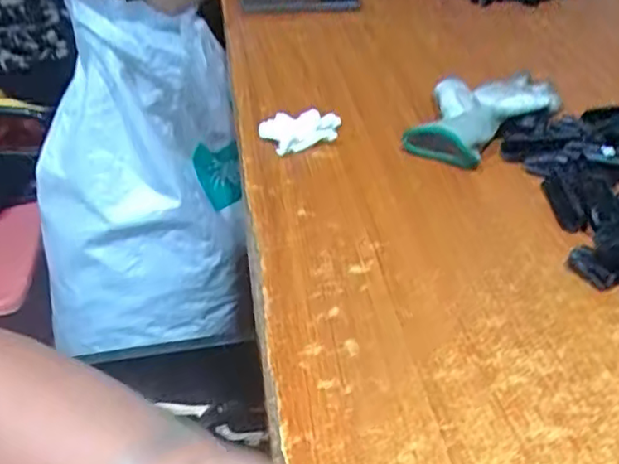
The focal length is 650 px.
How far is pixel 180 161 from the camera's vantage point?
33.12 inches

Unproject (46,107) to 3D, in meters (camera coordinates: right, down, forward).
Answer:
(-0.456, -0.217, 1.125)

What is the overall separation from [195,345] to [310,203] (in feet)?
1.083

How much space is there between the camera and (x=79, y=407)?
274 mm

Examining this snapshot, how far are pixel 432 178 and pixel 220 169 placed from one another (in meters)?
0.365

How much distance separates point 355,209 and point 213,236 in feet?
1.221

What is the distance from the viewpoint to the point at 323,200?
20.75 inches

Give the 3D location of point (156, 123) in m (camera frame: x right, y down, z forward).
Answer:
(-0.196, -0.139, 0.828)

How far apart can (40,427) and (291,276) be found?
21.3cm

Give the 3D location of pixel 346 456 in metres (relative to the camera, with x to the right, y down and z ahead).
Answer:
(0.019, 0.116, 0.333)

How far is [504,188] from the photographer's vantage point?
1.847 feet

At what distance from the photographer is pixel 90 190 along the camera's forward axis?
79.9cm

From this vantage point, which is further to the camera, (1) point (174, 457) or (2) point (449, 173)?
(2) point (449, 173)

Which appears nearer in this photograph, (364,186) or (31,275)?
(364,186)

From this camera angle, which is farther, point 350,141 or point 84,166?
point 84,166

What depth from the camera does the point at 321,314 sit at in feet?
1.376

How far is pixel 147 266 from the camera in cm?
84.4

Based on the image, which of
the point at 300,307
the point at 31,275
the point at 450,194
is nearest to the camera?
the point at 300,307

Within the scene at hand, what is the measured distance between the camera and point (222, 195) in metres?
0.907

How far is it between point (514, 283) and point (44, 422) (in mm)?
314

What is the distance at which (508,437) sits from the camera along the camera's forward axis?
0.346 meters

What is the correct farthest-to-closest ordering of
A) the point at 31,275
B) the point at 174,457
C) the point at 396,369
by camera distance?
the point at 31,275 > the point at 396,369 > the point at 174,457

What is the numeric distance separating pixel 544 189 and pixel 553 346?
19.4cm
